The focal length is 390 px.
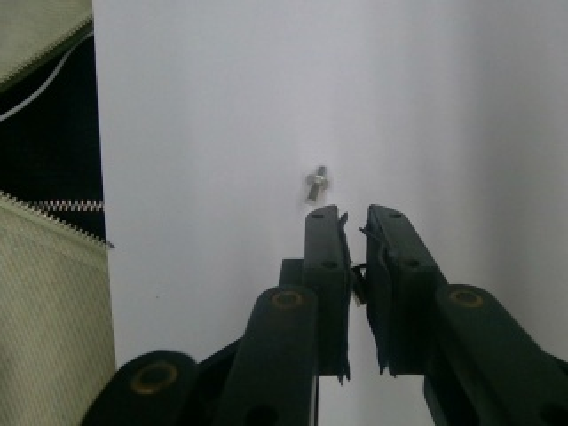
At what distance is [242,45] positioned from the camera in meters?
0.159

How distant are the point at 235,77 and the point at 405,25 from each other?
0.072m

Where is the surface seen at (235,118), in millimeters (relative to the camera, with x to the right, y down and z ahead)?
(-19, -39, 159)

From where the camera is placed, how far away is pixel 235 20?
159mm

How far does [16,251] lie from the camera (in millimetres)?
182

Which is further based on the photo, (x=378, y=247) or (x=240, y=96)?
(x=240, y=96)

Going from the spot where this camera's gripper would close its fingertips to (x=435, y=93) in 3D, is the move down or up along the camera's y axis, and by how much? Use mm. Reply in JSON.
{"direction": "up", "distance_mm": 55}

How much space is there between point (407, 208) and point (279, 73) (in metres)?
0.075

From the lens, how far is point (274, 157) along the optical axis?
15.7 cm

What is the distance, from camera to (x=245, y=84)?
0.159m

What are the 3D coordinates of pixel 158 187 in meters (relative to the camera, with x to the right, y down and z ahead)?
(-0.050, -0.010, 0.162)

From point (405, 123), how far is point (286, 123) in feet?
0.158

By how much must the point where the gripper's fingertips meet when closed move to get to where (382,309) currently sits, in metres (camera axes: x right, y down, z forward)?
(0.004, 0.016, -0.023)

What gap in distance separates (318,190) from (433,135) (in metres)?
0.052

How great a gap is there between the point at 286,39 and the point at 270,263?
0.299ft

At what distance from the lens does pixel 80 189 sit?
198 mm

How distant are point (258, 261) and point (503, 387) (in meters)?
0.115

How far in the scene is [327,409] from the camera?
0.155 metres

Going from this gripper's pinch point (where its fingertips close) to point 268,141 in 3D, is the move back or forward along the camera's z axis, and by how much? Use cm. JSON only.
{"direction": "forward", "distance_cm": 4.6}

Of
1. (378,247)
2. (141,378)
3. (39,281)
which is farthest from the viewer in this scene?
(39,281)

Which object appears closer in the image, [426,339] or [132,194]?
[426,339]

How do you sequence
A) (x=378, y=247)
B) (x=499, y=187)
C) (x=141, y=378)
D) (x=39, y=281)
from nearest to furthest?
(x=141, y=378)
(x=378, y=247)
(x=499, y=187)
(x=39, y=281)

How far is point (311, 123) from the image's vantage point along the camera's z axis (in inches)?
6.13

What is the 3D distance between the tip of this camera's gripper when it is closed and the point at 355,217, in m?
0.044

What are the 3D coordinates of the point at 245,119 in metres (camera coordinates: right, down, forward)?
(-0.015, -0.038, 0.159)

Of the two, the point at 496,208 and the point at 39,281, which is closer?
the point at 496,208

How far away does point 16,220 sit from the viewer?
182 mm
